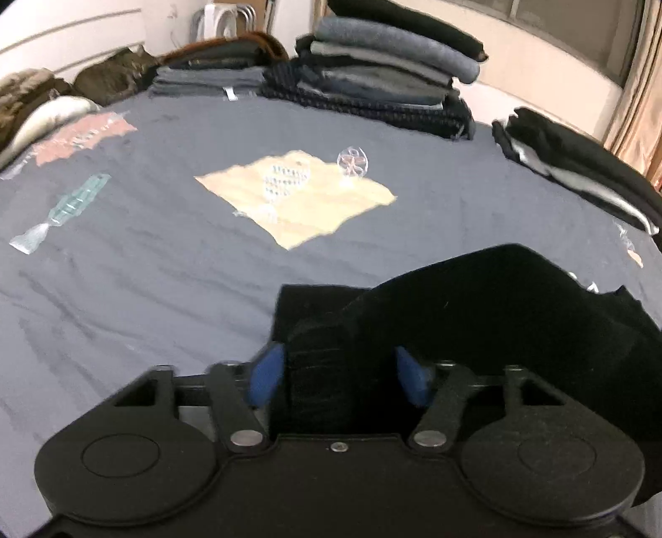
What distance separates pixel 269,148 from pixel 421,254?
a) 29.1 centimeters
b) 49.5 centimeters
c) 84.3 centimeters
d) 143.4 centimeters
a
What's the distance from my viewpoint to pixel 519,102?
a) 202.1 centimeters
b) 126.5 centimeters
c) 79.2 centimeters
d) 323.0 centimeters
b
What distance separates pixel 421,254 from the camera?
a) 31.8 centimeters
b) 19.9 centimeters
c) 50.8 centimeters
a
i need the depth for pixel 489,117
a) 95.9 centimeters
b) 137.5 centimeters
b
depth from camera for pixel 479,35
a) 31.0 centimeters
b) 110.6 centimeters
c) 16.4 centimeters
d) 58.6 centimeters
b
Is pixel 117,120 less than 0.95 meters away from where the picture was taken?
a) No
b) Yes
b
